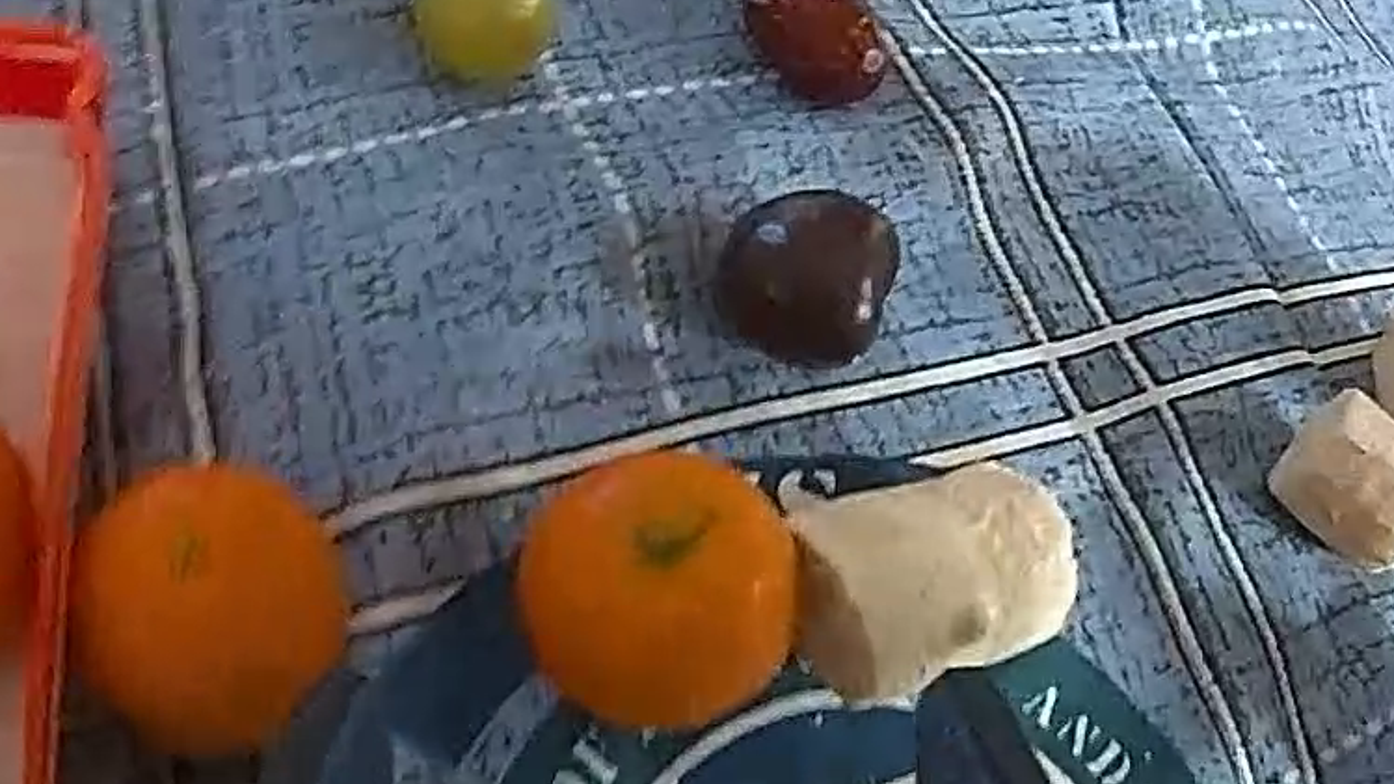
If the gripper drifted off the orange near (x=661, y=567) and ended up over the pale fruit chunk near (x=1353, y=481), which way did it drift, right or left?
right
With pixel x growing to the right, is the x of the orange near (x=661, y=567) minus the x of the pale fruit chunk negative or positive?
negative
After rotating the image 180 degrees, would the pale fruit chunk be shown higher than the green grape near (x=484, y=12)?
yes
